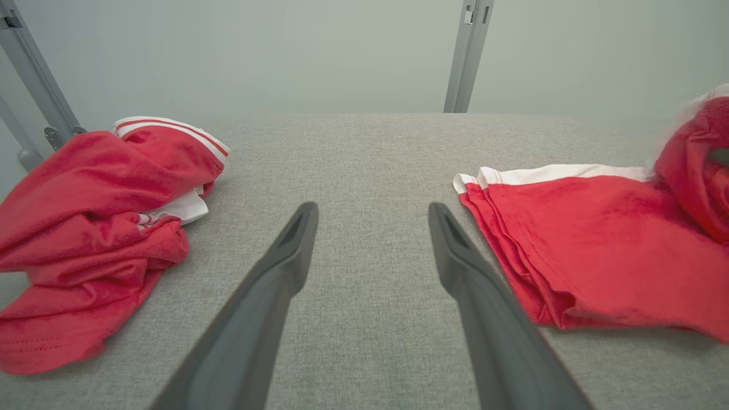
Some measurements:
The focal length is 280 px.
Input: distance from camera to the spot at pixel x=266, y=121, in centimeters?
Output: approx. 41.4 cm
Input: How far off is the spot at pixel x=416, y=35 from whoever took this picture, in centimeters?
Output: approx. 64.9 cm
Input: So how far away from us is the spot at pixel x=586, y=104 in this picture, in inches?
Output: approx. 31.2 in
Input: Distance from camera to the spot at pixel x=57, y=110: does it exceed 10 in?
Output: yes
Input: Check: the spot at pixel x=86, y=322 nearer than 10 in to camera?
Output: yes
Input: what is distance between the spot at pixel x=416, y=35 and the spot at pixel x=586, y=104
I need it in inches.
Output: approx. 21.9 in
